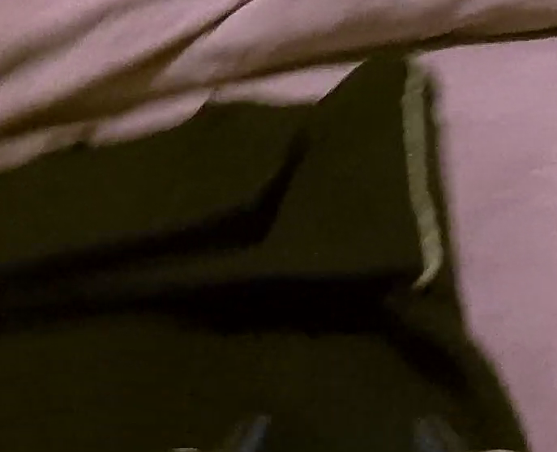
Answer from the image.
Which one is more distant from the lens: the spot at pixel (109, 407) or the spot at pixel (165, 155)? Depth comparison of the spot at pixel (109, 407) and the spot at pixel (165, 155): the farther is the spot at pixel (165, 155).
Compare the spot at pixel (192, 345) with the spot at pixel (171, 189): which one is closer to the camera? Comparing the spot at pixel (192, 345) and the spot at pixel (171, 189), the smaller distance from the camera belongs to the spot at pixel (192, 345).
Which of the spot at pixel (546, 378) and the spot at pixel (405, 336) is at the front, depth-wise? Weighing the spot at pixel (546, 378) against the spot at pixel (405, 336) for camera distance, the nearer is the spot at pixel (546, 378).
Give the depth of the spot at pixel (514, 289) relative to the camera. From where the picture was taken, the spot at pixel (514, 289) is about 10.4 in away.
